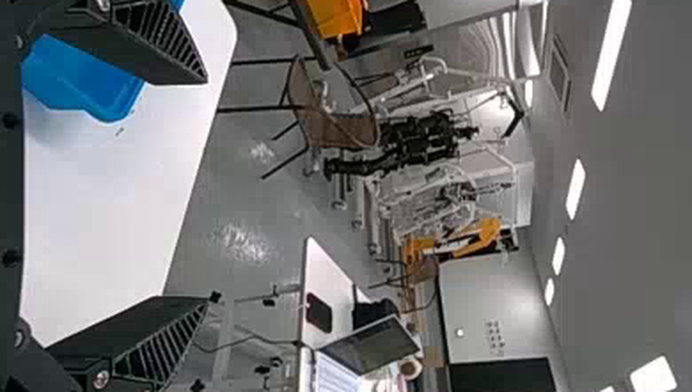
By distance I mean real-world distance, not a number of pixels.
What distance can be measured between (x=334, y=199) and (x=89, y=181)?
320.2cm

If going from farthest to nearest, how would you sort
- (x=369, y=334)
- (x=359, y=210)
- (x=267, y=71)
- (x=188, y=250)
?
(x=359, y=210), (x=267, y=71), (x=188, y=250), (x=369, y=334)

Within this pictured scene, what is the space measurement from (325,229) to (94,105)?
3011 millimetres

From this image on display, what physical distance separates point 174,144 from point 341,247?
3.11 meters

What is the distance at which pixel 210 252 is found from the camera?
6.110ft

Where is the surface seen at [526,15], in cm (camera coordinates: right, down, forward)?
(228.1, -229.7, 479.9)

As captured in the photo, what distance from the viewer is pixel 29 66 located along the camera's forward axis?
1.074 ft

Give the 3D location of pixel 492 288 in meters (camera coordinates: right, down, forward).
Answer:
(2.825, 1.783, 7.455)

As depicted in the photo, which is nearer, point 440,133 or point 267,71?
point 267,71

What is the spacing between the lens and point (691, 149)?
271.1 cm

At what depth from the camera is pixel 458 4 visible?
4897 millimetres

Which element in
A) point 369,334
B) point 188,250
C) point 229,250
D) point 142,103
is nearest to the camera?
point 142,103

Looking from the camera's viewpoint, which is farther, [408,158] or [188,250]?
[408,158]

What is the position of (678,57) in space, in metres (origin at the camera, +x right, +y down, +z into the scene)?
(2.327, -0.970, 2.655)

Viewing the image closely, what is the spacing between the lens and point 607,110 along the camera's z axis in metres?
3.77

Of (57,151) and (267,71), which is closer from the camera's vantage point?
(57,151)

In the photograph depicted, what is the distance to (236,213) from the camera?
213.7 centimetres

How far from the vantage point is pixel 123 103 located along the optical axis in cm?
39.7

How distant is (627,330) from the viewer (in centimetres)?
420.3

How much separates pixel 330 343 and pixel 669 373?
401.5cm

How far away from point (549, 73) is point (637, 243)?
2608mm

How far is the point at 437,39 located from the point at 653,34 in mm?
2569

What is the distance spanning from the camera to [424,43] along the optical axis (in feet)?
16.58
